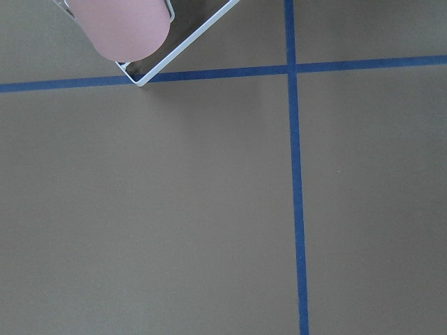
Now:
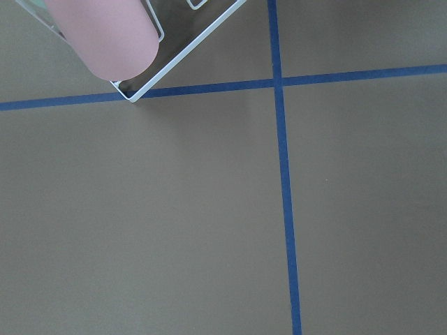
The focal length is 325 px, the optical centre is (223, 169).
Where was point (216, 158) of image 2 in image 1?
[226, 146]
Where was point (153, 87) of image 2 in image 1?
[161, 71]
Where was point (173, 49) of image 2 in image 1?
[183, 32]
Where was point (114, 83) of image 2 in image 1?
[121, 65]
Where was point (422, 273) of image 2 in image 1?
[435, 270]
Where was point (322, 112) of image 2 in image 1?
[337, 101]
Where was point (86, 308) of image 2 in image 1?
[88, 297]
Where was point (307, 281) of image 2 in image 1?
[316, 275]
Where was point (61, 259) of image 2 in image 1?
[63, 247]
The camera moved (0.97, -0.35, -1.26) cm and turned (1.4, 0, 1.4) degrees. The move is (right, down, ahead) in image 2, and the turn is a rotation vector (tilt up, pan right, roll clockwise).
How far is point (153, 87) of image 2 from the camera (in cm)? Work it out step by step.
Same point in image 1: (161, 71)
Lens distortion: small
With the camera's turn undone = (161, 71) rotated by (-1.4, 0, -1.4) degrees = (159, 81)
Shift in x = 159 − 153 = 6 px, too small to triangulate
Estimated depth ≈ 38.0 cm
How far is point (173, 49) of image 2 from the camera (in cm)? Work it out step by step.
Same point in image 1: (183, 32)
Lens distortion: small
With the camera's turn undone = (183, 32) rotated by (-1.4, 0, -1.4) degrees = (180, 42)
Shift in x = 180 − 173 = 7 px, too small to triangulate
Estimated depth ≈ 38.0 cm
